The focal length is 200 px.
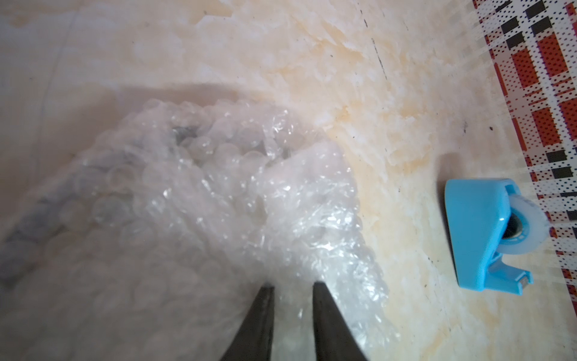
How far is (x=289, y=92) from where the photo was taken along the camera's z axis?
0.139 metres

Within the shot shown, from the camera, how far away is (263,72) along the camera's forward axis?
132mm

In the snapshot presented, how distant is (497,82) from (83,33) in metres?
0.579

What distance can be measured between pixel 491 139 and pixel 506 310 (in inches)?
8.75

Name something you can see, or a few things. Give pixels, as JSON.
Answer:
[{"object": "wrap", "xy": [187, 194]}]

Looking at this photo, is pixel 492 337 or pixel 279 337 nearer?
pixel 279 337

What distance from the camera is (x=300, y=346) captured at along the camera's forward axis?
0.085m

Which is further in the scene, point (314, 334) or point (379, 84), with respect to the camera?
point (379, 84)

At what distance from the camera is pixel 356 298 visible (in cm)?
9.8

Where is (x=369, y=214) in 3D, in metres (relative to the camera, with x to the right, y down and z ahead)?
(0.063, 0.026, 0.157)

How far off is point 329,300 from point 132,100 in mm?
120

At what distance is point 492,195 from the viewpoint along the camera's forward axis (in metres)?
0.175

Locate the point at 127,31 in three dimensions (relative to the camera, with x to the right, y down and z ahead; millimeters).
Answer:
(-79, -67, 98)

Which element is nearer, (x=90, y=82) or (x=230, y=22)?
(x=90, y=82)

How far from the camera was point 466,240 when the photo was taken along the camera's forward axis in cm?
19.0

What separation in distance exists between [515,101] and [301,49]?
21.62 inches

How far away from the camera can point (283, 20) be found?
0.148 m

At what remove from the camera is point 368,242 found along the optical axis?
0.152 metres
